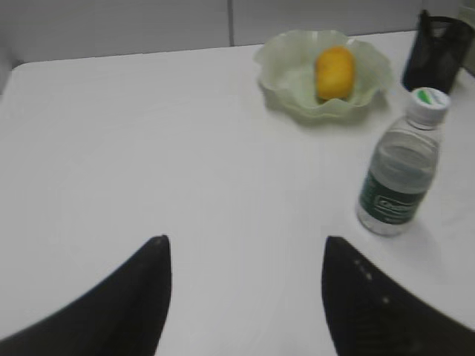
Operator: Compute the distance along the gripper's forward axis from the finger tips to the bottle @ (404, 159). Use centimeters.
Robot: 21.7
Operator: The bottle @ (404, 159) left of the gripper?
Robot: No.
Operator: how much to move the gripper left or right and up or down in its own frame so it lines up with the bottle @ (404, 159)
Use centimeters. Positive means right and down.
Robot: [14.8, 3.9]
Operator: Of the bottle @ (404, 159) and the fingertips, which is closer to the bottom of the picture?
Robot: The fingertips.
